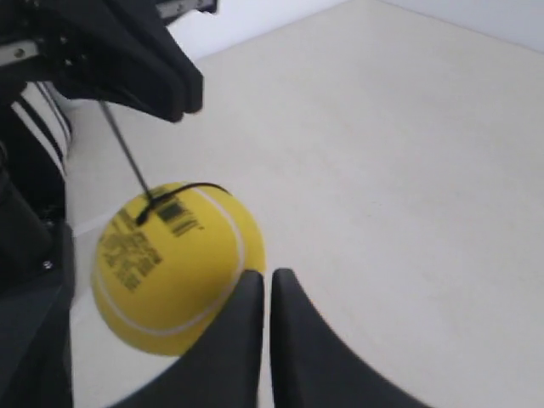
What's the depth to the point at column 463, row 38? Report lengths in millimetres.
722 mm.
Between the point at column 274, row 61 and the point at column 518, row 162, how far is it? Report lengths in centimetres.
Roughly 49.1 cm.
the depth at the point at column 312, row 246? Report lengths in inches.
It's about 16.9 in away.
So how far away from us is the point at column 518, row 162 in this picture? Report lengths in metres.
The depth is 0.461 m.
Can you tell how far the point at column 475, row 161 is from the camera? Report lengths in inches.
18.8 in.
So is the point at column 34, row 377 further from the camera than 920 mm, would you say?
no
